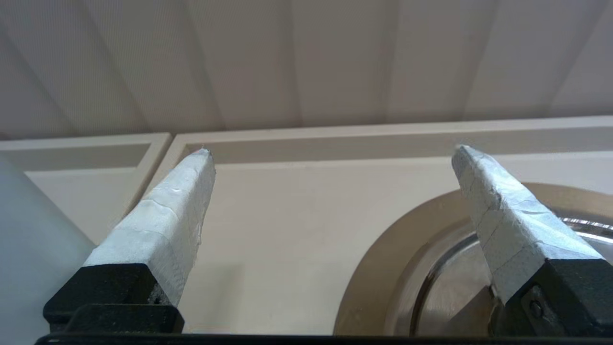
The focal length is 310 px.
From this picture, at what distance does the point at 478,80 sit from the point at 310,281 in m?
0.24

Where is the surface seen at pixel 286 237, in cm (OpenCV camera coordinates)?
(-1.7, 4.9, 24.9)

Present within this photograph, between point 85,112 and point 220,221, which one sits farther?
point 85,112

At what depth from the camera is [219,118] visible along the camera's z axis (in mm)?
350

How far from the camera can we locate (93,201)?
0.999 feet

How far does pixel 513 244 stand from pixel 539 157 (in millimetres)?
258

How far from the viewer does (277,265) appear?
23.1 centimetres

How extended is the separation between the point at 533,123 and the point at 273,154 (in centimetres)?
24.1

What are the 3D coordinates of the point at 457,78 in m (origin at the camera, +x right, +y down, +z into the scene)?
(0.144, -0.093, 0.296)

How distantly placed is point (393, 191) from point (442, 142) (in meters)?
0.07

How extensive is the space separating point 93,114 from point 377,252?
0.35 metres

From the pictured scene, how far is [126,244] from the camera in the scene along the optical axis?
7.8 centimetres

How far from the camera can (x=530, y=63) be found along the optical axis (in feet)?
0.91

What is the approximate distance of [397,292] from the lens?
0.20 meters

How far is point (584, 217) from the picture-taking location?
0.745 feet

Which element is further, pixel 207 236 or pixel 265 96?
pixel 265 96

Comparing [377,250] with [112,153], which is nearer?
[377,250]

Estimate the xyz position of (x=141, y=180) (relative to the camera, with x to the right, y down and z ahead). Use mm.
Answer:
(-164, 4, 309)

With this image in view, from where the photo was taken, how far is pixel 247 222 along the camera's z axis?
0.865 feet

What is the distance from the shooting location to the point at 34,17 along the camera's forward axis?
28.5cm

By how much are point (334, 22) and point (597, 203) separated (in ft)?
0.84
